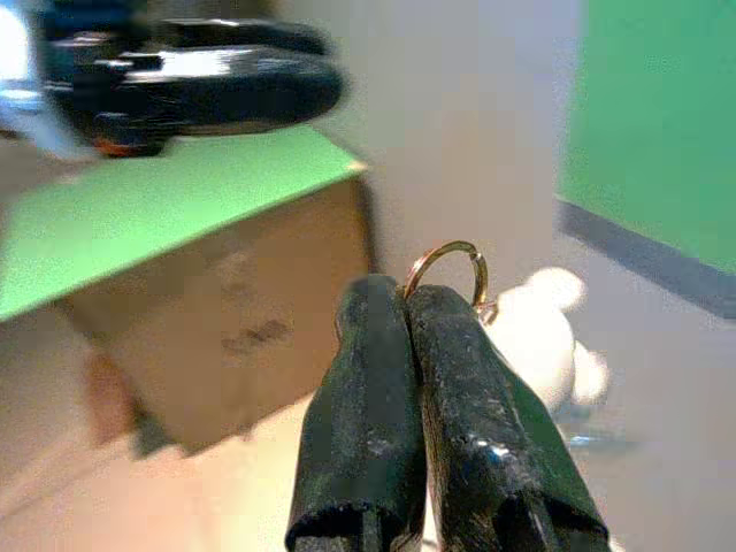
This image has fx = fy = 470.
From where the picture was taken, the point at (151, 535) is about 0.843 metres away.
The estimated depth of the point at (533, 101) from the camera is 0.422 metres.
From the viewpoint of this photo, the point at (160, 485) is 0.917 metres away.
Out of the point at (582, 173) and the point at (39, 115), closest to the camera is the point at (39, 115).
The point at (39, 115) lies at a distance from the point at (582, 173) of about 0.380 metres.
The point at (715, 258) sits 0.323 metres from the camera.
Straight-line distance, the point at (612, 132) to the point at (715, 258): 0.116 metres.
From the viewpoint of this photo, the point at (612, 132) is 0.351 metres away.
